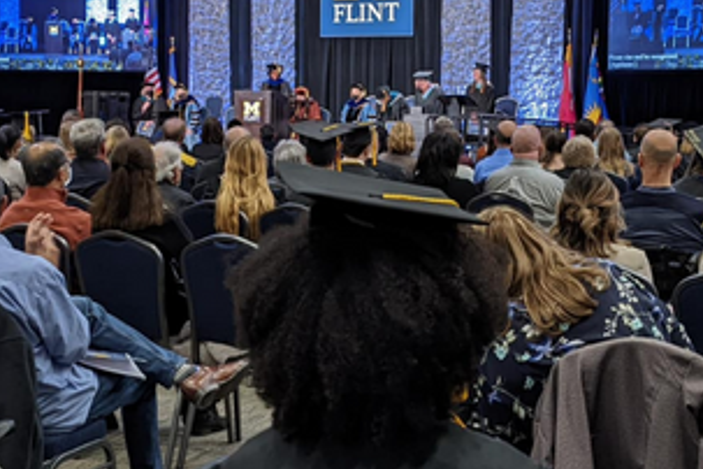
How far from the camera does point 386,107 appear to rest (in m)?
15.9

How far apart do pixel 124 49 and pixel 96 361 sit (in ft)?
50.5

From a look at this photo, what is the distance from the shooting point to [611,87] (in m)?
16.1

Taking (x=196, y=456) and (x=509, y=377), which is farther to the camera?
(x=196, y=456)

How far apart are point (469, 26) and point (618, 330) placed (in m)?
14.9

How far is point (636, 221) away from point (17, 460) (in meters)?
2.77

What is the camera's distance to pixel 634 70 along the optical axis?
1551 centimetres

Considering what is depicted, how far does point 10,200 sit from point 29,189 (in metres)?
1.13

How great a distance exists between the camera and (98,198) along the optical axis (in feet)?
15.3

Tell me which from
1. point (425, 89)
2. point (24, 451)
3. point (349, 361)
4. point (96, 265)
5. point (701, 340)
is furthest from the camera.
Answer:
point (425, 89)

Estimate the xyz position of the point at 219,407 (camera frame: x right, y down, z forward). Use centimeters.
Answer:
(-59, 77, 511)

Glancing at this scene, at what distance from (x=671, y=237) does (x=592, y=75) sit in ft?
37.3

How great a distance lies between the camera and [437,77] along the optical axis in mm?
17196

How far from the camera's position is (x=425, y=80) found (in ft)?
52.3

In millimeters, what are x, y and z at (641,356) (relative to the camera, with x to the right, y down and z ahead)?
(554, 233, 2293)

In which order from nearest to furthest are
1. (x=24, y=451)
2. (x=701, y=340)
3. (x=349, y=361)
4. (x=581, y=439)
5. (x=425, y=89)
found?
1. (x=349, y=361)
2. (x=581, y=439)
3. (x=24, y=451)
4. (x=701, y=340)
5. (x=425, y=89)

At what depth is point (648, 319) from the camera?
8.56 feet

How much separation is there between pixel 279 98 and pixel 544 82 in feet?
12.7

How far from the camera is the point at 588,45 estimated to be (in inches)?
629

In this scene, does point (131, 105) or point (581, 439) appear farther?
point (131, 105)

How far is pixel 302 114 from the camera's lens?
16101 mm

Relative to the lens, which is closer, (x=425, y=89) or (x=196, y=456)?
(x=196, y=456)

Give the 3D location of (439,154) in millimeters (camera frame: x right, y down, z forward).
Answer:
(436, -403, 5810)
